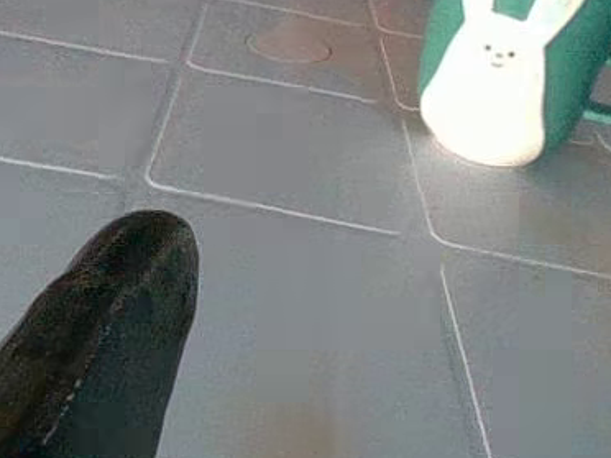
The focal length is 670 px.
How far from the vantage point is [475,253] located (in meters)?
0.242

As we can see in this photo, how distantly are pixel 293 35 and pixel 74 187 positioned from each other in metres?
0.193

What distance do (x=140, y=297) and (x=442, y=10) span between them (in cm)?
23.7

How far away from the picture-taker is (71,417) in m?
0.064

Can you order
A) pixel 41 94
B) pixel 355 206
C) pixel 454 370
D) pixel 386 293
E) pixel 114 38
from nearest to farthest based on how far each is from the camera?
pixel 454 370 < pixel 386 293 < pixel 355 206 < pixel 41 94 < pixel 114 38

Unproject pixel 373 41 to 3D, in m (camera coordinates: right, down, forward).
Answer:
(0.042, -0.114, 0.400)

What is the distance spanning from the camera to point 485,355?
20.1 centimetres

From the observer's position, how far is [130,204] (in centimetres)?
23.9

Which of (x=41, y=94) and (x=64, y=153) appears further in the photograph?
(x=41, y=94)

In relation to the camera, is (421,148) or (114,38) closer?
(421,148)

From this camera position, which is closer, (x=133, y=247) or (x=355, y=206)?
(x=133, y=247)

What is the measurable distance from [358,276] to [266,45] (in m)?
0.194

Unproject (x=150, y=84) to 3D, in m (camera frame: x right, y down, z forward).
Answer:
(-0.072, -0.068, 0.316)

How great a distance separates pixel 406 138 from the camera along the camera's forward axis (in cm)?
30.6

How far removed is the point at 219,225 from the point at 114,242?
14.8cm

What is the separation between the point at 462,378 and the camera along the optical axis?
0.192 m

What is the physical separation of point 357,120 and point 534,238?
0.104 meters

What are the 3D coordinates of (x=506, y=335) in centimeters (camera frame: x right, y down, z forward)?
(6.4, 3.4, 20.9)

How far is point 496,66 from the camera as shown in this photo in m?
0.264

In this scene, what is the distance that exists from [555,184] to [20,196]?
21.7cm

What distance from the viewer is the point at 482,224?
25.9 cm

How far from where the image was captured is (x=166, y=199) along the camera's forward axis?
0.244 meters

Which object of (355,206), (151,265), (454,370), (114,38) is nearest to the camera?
(151,265)
